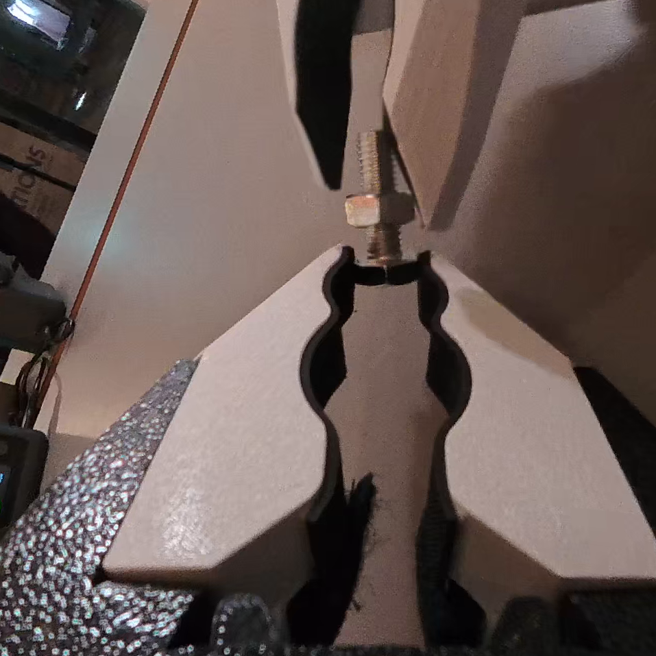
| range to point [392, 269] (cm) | 13.3 |
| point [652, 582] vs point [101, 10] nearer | point [652, 582] |
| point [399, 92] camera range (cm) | 9.6 |
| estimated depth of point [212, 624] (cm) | 6.6 |
